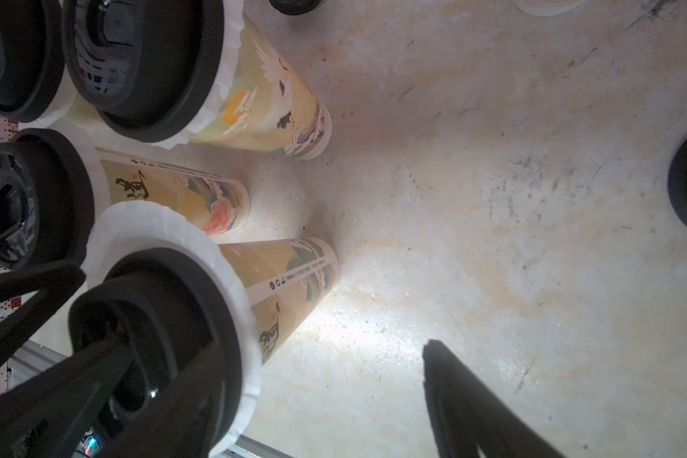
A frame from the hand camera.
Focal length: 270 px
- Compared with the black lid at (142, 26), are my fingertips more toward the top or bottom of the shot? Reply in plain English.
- The fingertips are closer to the bottom edge than the black lid at (142, 26).
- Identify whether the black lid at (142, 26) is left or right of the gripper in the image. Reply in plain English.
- Relative to the end effector, the black lid at (142, 26) falls on the left.
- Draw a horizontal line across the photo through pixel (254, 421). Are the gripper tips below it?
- No.
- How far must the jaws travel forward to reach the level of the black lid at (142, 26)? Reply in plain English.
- The gripper's remaining advance to be level with the black lid at (142, 26) is 2.3 inches.
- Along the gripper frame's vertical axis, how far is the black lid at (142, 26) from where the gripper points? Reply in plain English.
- The up/down move of the end effector in its own frame that lines it up with the black lid at (142, 26) is 4.0 inches up.
